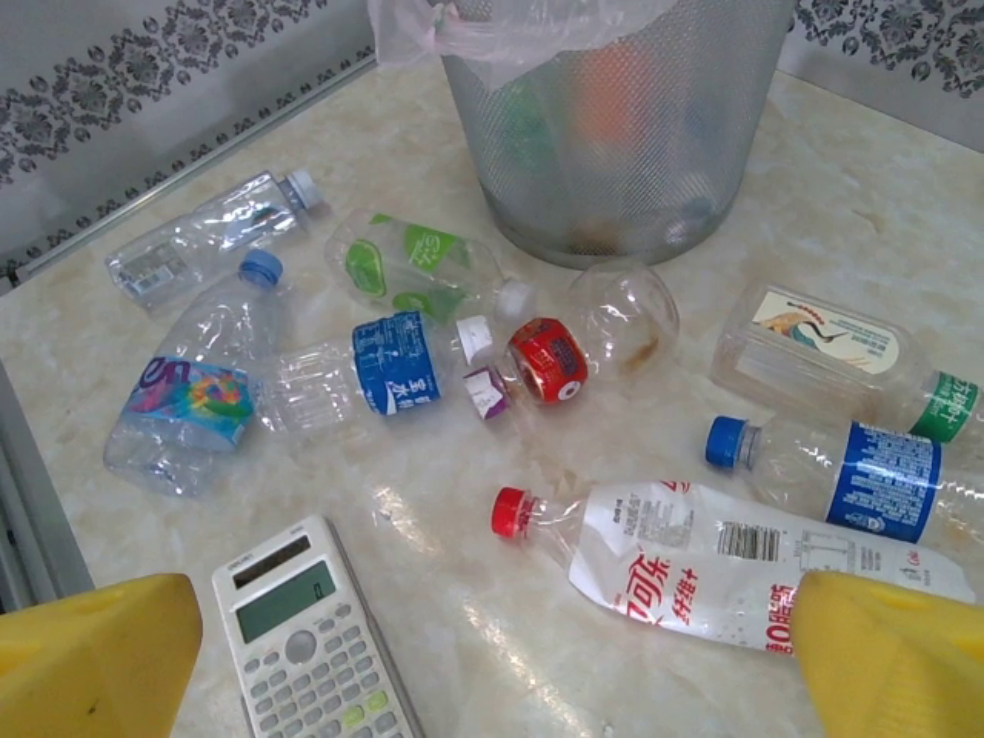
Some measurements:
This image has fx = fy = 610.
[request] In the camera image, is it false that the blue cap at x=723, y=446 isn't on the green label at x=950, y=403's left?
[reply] Yes
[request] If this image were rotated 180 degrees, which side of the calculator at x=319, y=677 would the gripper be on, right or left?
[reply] Left
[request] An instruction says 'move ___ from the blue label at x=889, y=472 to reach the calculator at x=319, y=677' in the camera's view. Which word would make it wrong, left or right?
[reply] Right
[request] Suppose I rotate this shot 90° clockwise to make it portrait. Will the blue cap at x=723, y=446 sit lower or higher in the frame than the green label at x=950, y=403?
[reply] Higher
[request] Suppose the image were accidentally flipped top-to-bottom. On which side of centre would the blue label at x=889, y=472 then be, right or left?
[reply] Right
